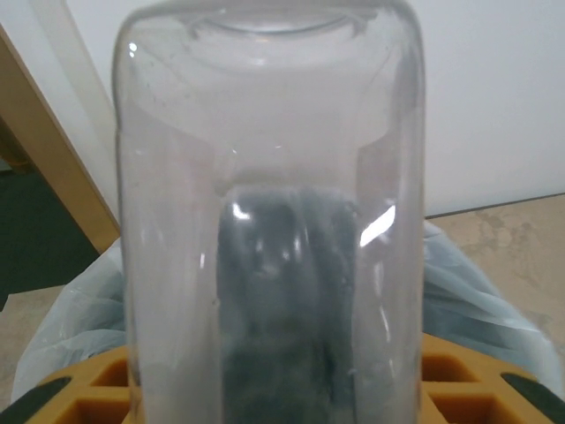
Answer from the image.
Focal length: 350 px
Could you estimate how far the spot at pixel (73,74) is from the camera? 34.8 cm
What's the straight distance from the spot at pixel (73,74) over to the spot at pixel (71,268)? 140.2 cm
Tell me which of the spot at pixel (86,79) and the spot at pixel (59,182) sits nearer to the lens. The spot at pixel (86,79)
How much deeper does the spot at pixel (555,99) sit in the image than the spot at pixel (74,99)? 9.1 cm
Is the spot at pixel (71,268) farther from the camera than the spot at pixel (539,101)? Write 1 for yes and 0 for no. 1
